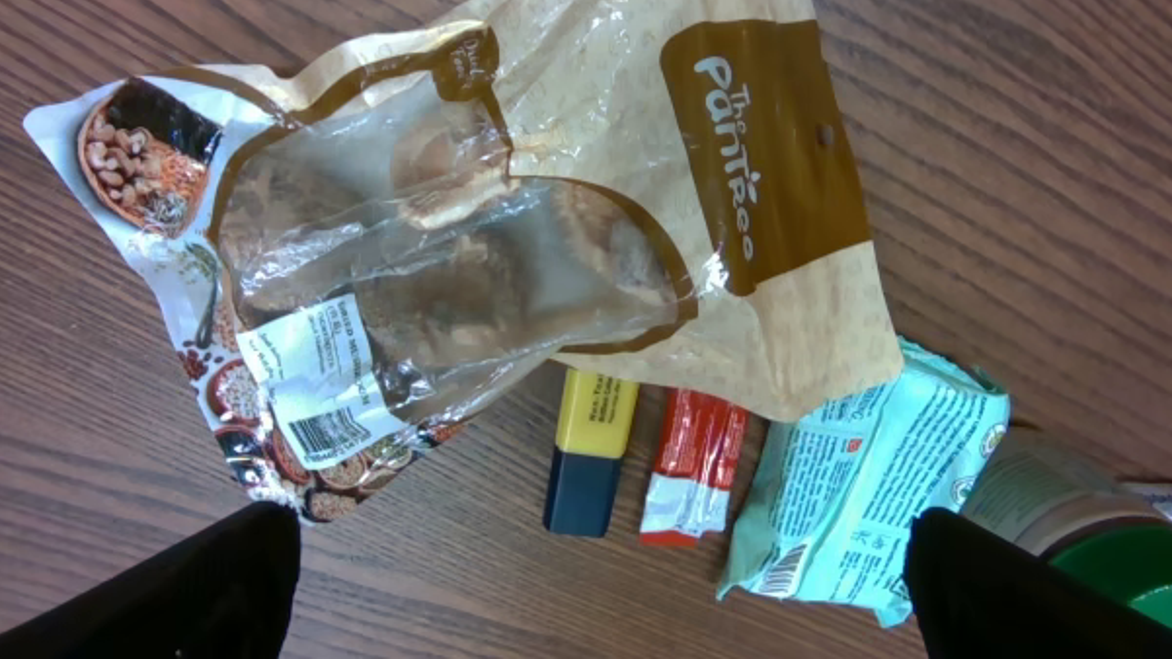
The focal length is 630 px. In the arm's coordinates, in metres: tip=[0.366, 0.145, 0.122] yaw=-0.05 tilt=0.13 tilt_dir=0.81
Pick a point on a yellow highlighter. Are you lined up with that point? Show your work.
Yellow highlighter: pixel (597, 404)
Going straight down, the gripper lands at: (582, 334)
Error right in the image: about 0.006 m
Error up in the image: about -0.037 m
Image right, in the arm's axes = (cos(yaw), sin(yaw)) = (cos(-0.05), sin(-0.05)) = (0.999, -0.050)
Image up, in the arm's axes = (-sin(yaw), cos(yaw)) = (0.050, 0.999)
Move = error right * image right + error up * image up = 0.006 * (0.999, -0.050) + (-0.037) * (0.050, 0.999) = (0.004, -0.037) m
Target = tip + move = (0.366, 0.145) + (0.004, -0.037) = (0.370, 0.108) m
Distance to move = sqrt(0.004^2 + (-0.037)^2) = 0.037 m
Lined up (within 0.02 m)? 0.037 >= 0.02, so no
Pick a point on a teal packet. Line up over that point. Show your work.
Teal packet: pixel (882, 457)
Going straight down, the gripper lands at: (582, 334)
Error right in the image: about 0.101 m
Error up in the image: about -0.053 m
Image right, in the arm's axes = (cos(yaw), sin(yaw)) = (cos(-0.05), sin(-0.05)) = (0.999, -0.050)
Image up, in the arm's axes = (-sin(yaw), cos(yaw)) = (0.050, 0.999)
Move = error right * image right + error up * image up = 0.101 * (0.999, -0.050) + (-0.053) * (0.050, 0.999) = (0.098, -0.058) m
Target = tip + move = (0.366, 0.145) + (0.098, -0.058) = (0.464, 0.087) m
Distance to move = sqrt(0.098^2 + (-0.058)^2) = 0.114 m
Lined up to begin with (within 0.02 m)? 0.114 >= 0.02, so no
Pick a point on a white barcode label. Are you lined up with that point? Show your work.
White barcode label: pixel (779, 578)
Going straight down, the gripper lands at: (582, 334)
Error right in the image: about 0.074 m
Error up in the image: about -0.108 m
Image right, in the arm's axes = (cos(yaw), sin(yaw)) = (cos(-0.05), sin(-0.05)) = (0.999, -0.050)
Image up, in the arm's axes = (-sin(yaw), cos(yaw)) = (0.050, 0.999)
Move = error right * image right + error up * image up = 0.074 * (0.999, -0.050) + (-0.108) * (0.050, 0.999) = (0.069, -0.112) m
Target = tip + move = (0.366, 0.145) + (0.069, -0.112) = (0.435, 0.033) m
Distance to move = sqrt(0.069^2 + (-0.112)^2) = 0.132 m
Lined up (within 0.02 m)? 0.132 >= 0.02, so no
